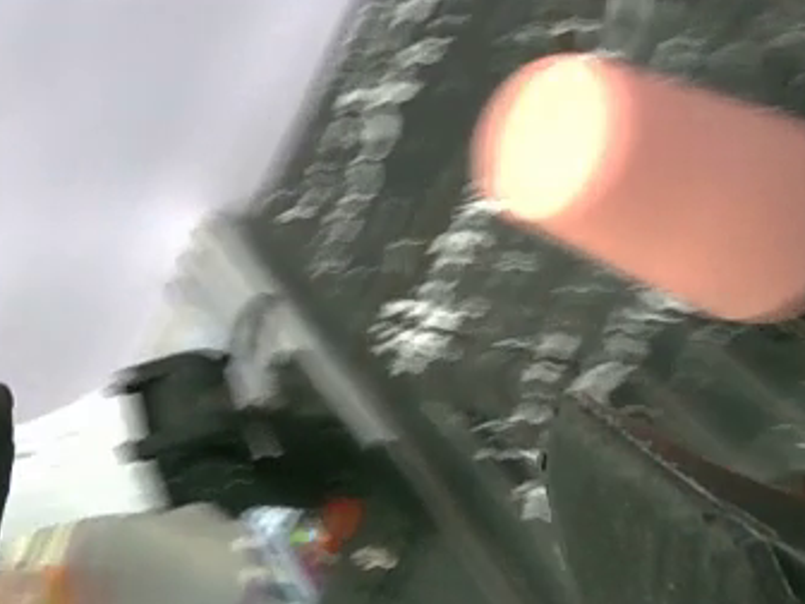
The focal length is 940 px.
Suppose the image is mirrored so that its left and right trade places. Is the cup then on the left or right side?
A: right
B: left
B
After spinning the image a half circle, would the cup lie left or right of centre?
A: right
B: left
B
